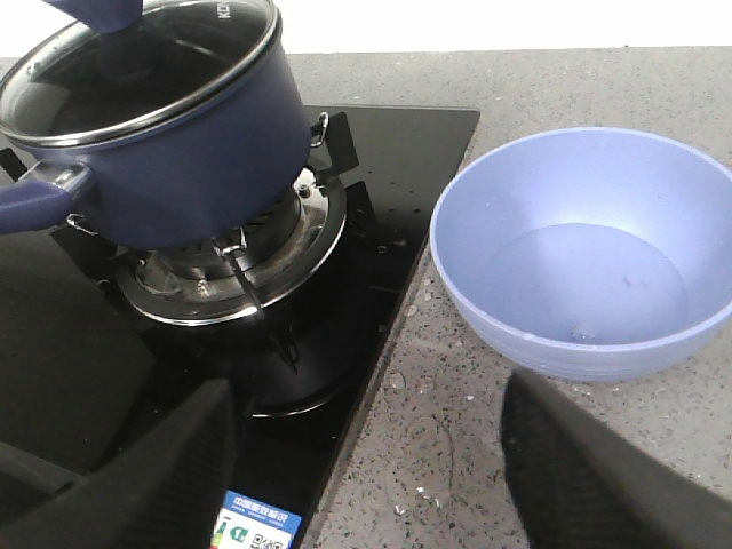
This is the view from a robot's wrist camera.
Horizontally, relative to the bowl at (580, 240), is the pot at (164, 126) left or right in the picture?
left
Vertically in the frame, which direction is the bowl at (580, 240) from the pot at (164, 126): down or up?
down
